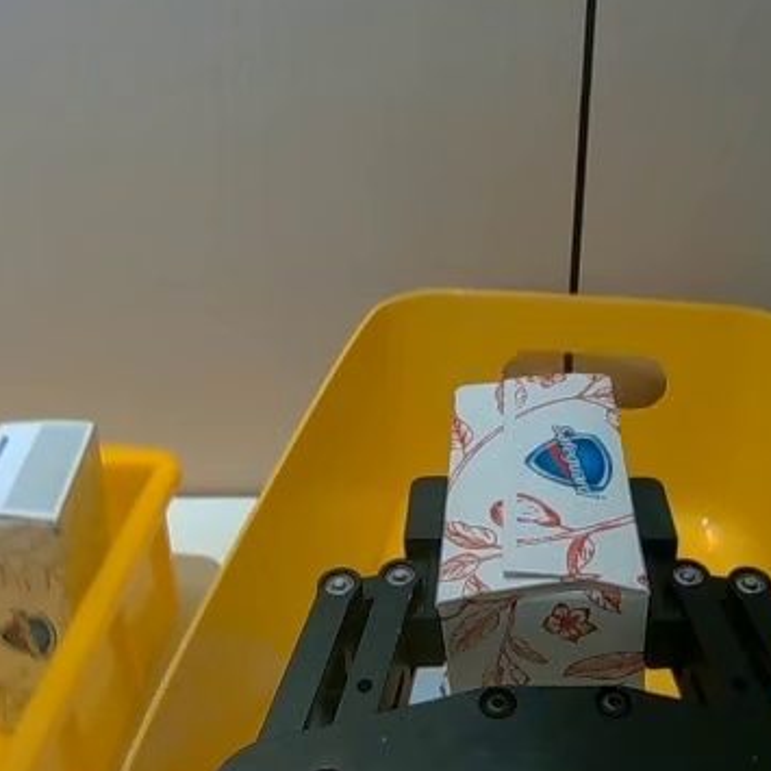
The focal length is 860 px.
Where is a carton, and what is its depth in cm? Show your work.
Location: (537, 524)
Edges: (443, 532), (634, 525)
Size in pixels = sqrt((634 - 443)^2 + (532 - 525)^2) = 191 px
Real size: about 3.4 cm
Depth = focal length * real size / size in pixels = 860 * 3.4 / 191 = 15.3 cm
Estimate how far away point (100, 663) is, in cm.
28.6
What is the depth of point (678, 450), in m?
0.43
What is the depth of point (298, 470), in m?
0.30
